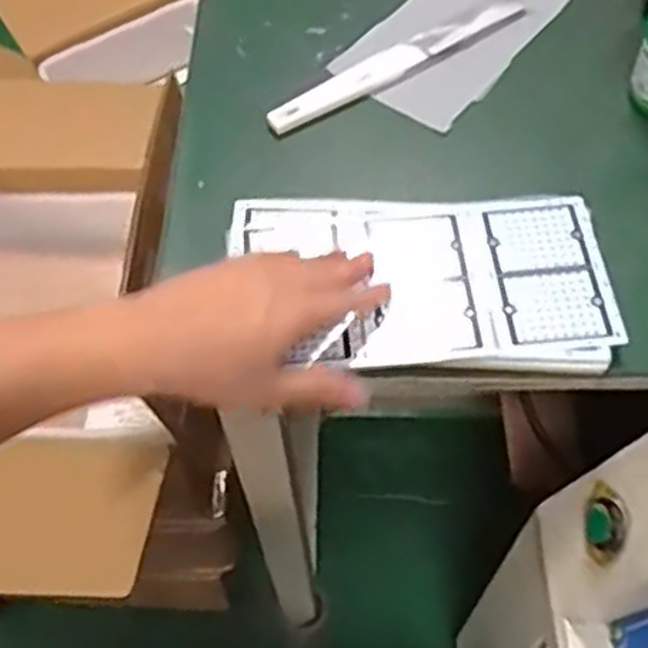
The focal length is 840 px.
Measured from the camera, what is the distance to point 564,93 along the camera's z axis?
0.668 m

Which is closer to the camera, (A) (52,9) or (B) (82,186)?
(B) (82,186)

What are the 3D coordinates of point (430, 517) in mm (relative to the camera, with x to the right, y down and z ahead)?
(156, 282, 1257)

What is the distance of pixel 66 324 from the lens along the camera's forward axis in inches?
16.35

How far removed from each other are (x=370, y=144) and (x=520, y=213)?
132 millimetres

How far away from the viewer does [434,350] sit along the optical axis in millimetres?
523

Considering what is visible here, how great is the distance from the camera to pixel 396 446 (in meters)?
1.287

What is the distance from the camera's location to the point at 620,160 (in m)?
0.653

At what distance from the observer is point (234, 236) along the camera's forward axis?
57.4 centimetres

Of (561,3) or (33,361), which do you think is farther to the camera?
(561,3)

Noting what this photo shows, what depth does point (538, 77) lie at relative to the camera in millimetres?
672

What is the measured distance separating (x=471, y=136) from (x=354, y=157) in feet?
0.303

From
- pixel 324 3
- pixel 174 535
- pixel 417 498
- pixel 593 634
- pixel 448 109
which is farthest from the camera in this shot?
pixel 417 498

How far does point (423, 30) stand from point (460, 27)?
3.1 centimetres

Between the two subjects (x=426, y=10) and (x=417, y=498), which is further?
(x=417, y=498)

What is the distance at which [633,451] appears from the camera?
537 millimetres

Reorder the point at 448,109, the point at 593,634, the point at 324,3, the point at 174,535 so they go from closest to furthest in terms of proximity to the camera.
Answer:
the point at 593,634
the point at 448,109
the point at 324,3
the point at 174,535

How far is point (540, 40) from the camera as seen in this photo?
693 millimetres

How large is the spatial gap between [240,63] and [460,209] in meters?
0.231

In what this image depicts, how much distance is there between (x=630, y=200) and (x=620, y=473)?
0.217 meters

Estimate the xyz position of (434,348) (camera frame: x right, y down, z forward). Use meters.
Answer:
(0.068, 0.015, 0.523)

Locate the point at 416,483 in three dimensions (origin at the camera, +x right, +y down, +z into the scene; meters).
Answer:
(0.137, 0.235, 1.271)

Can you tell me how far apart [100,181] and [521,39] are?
48.3cm
